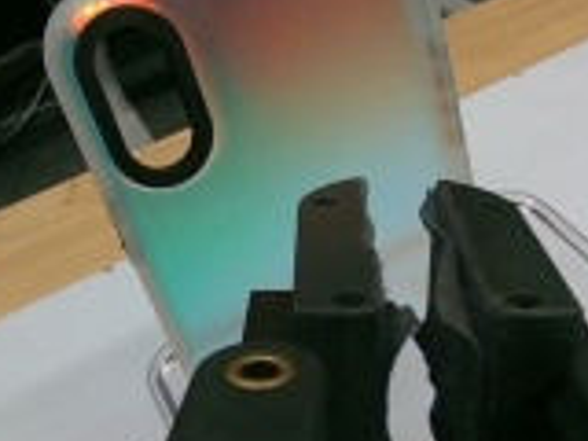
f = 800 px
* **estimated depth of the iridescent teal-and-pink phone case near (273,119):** 16 centimetres
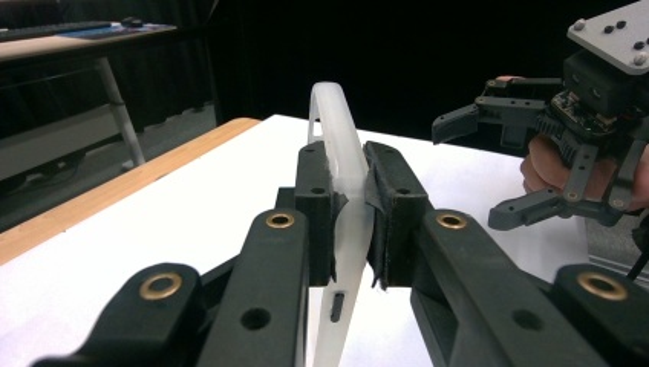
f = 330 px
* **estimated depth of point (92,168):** 183 centimetres
